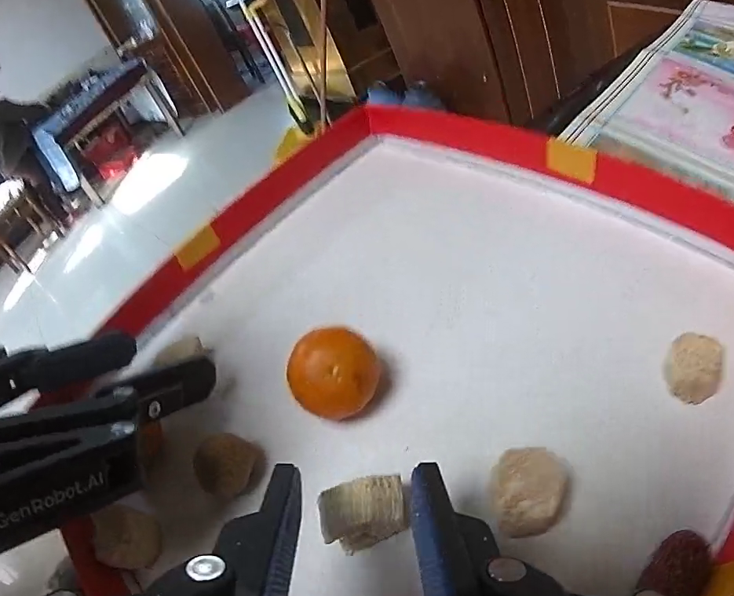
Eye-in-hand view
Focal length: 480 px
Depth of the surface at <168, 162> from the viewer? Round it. 310 cm.
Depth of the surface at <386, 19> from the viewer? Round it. 144 cm.
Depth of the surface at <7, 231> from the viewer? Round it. 275 cm.
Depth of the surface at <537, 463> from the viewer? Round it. 13 cm.
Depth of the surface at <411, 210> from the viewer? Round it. 24 cm.
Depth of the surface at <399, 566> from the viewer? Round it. 13 cm.
